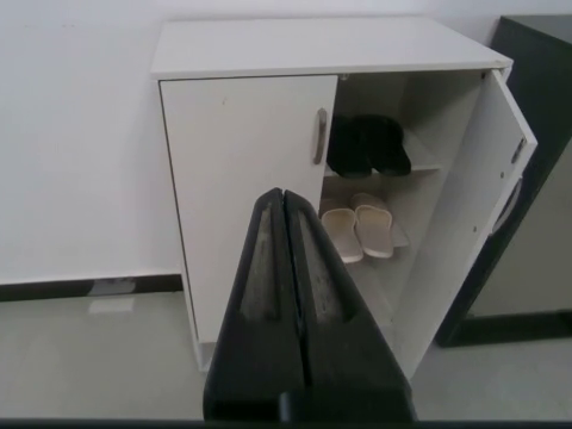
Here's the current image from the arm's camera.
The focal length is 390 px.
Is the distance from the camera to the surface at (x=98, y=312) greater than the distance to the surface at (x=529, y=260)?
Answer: Yes.
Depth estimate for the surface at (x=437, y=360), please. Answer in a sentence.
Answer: That's 112.1 centimetres.
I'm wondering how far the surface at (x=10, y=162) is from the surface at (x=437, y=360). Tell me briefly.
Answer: Looks like 122.2 centimetres.
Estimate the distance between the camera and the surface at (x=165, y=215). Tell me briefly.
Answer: Roughly 100.3 centimetres from the viewpoint.
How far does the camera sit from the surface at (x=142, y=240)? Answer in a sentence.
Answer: The surface at (x=142, y=240) sits about 105.5 centimetres away.
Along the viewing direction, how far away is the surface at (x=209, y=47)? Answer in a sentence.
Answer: The surface at (x=209, y=47) sits about 61.1 centimetres away.
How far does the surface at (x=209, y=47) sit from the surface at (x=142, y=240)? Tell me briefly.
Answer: Best guess: 62.5 centimetres.
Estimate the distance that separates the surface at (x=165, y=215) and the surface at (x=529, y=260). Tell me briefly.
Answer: Close to 87.6 centimetres.
